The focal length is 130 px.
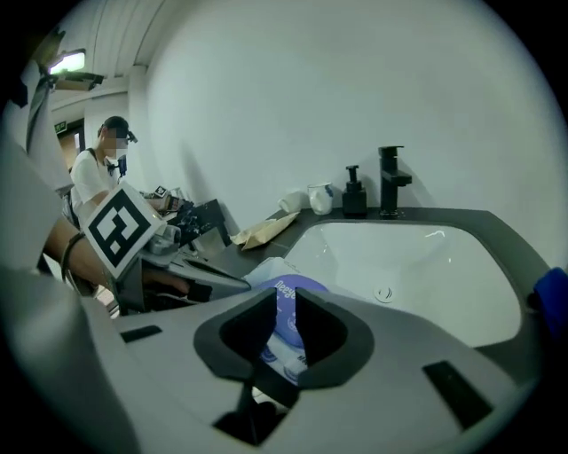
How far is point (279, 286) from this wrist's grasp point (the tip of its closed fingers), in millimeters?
53

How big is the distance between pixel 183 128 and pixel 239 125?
0.524m

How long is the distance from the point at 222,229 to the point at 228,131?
1.750 feet

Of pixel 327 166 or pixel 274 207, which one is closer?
pixel 327 166

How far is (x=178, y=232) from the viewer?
0.143 m

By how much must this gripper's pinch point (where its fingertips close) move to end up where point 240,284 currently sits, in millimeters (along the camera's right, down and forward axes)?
(-45, 17, 43)

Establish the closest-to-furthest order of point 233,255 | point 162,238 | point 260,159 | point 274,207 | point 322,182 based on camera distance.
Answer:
point 162,238 < point 233,255 < point 322,182 < point 260,159 < point 274,207

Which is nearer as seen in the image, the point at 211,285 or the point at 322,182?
the point at 211,285

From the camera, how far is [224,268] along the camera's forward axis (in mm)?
259

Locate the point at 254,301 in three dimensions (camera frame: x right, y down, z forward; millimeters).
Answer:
(-20, 51, 82)

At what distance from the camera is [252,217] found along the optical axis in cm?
64.5

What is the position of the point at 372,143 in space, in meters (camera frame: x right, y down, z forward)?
(0.234, -0.220, 0.285)

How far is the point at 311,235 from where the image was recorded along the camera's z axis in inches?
13.28

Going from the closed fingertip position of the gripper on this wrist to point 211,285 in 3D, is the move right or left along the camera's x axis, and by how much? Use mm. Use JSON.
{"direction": "left", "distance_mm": 66}

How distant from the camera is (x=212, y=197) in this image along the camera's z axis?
0.742m

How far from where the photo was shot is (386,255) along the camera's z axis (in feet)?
0.906

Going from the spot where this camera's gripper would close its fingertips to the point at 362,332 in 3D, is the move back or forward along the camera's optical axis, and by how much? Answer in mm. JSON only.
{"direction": "back", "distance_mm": 66}

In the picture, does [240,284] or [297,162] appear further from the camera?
[297,162]

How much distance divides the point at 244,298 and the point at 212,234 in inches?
36.48

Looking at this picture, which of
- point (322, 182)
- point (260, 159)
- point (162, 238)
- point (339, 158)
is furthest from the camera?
point (260, 159)

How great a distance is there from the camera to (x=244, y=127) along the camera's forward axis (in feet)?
1.444

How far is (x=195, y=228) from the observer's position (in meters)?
0.599

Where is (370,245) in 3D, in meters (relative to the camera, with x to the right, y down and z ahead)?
(0.217, 0.049, 0.302)

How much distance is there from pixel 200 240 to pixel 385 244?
52.16 inches

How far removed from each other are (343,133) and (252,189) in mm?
407

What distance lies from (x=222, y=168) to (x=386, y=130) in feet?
2.190

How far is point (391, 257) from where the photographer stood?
26.7 centimetres
